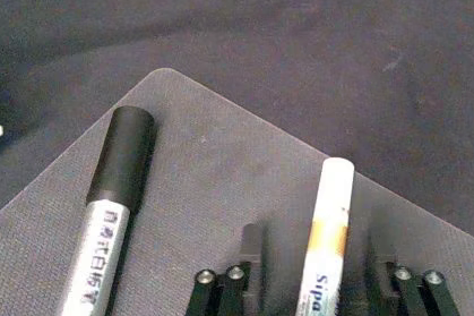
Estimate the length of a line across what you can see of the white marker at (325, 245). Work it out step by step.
Physical size ~ 1.3 cm
Edges: (309, 243), (344, 248)
Size in the image = sqrt((344 - 309)**2 + (248 - 243)**2) = 35 px
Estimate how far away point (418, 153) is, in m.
0.216
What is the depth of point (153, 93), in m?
0.229
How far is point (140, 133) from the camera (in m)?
0.198
